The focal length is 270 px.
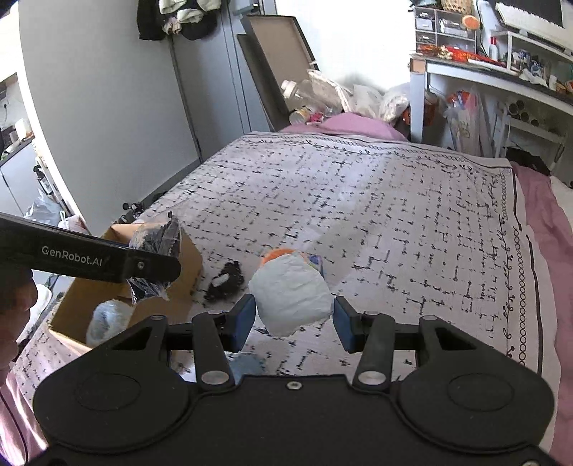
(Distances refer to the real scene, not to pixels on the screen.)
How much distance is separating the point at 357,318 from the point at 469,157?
620 millimetres

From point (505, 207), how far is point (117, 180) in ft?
5.471

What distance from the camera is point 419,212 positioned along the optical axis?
1.319 feet

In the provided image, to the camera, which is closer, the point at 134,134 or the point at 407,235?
the point at 407,235

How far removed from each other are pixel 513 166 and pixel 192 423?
0.720 metres

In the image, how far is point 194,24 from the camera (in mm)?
960

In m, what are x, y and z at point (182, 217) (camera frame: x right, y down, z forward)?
(-0.227, -0.038, 0.509)

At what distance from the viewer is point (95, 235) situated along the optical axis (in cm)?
119.1

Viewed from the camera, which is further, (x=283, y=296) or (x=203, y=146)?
(x=203, y=146)

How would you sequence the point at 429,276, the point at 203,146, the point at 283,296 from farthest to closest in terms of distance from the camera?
the point at 203,146 → the point at 429,276 → the point at 283,296

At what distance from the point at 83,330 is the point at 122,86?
55.25 inches

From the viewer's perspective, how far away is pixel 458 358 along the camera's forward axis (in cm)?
5.7

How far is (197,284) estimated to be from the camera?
1.218ft

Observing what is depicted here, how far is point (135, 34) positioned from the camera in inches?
38.57

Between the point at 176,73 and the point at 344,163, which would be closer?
the point at 344,163

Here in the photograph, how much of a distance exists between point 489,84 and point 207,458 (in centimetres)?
74.9

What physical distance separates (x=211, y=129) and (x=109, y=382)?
5.755 feet

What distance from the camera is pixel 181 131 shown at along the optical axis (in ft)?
5.166

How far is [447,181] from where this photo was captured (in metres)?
0.460

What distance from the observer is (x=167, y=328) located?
8.0cm

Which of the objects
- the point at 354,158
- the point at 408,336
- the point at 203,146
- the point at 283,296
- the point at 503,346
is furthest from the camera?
the point at 203,146

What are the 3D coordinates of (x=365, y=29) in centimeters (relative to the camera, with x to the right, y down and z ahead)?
(28.7, -83.8, 81.7)

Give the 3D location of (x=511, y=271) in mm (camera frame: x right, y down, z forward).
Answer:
(314, 52, 291)
